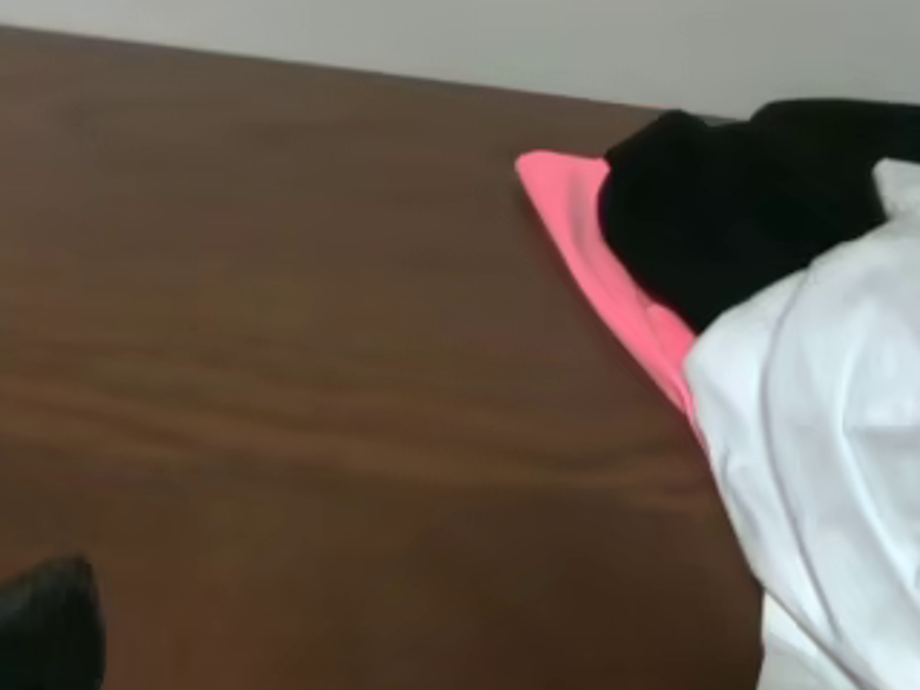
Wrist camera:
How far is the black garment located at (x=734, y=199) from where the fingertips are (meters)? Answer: 0.359 meters
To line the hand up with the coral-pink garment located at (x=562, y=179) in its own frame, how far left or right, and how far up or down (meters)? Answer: 0.001 meters left, then 0.068 meters down
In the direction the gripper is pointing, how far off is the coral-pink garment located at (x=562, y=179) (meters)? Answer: 0.368 meters
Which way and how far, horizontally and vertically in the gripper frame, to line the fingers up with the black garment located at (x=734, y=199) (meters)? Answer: 0.080 meters right, then 0.069 meters down
